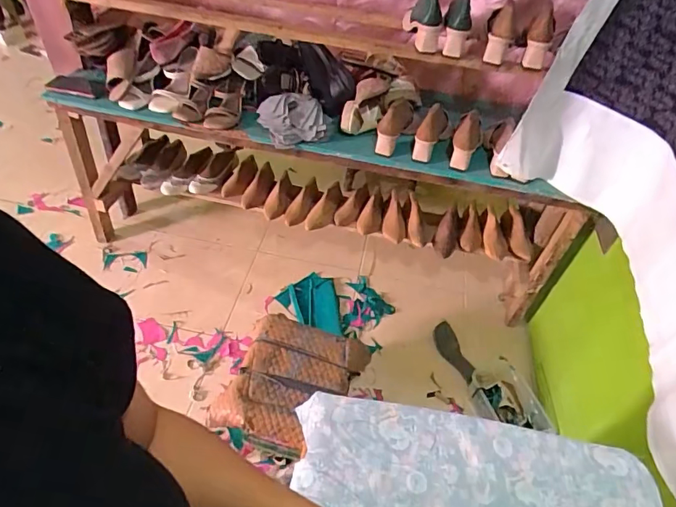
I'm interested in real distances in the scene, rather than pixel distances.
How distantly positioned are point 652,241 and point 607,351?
0.43m

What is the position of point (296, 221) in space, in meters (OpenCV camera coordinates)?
(-0.142, -0.110, 1.613)

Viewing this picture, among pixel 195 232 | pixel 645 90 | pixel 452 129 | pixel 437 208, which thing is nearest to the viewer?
pixel 645 90

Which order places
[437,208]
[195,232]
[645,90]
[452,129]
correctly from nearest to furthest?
[645,90] → [452,129] → [195,232] → [437,208]

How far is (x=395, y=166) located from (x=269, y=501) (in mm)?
1036

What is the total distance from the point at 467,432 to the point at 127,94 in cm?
127.9

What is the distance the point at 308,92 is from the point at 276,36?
174 mm

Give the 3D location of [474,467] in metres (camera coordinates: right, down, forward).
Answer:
(0.180, 0.282, 0.616)

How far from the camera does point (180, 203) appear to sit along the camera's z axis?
6.548 feet

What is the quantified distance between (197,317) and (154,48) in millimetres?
862

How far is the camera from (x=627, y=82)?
1.08 metres

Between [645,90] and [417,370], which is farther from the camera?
[417,370]

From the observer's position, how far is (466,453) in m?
0.63

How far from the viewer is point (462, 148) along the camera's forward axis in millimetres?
1233

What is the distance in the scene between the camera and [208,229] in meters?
1.90

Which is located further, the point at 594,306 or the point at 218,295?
the point at 218,295

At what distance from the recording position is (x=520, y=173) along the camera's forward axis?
1.20 meters

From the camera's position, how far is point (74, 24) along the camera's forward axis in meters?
1.42

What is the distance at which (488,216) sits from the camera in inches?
65.50

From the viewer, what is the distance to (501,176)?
3.996 ft

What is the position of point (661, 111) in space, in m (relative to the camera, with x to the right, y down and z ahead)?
(0.745, -0.326, 1.075)

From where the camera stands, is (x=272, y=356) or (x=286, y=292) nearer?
(x=272, y=356)

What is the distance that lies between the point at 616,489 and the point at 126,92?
1.46m
